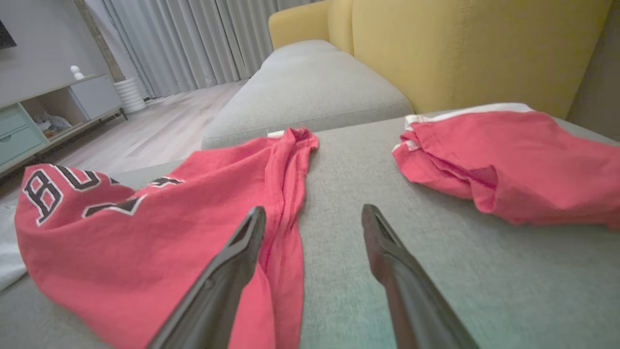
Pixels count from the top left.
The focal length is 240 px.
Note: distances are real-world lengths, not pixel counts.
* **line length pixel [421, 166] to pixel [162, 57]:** 156.2 in
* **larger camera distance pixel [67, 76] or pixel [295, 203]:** Pixel [67, 76]
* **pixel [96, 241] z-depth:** 6.8 in
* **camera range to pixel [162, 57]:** 122.2 in
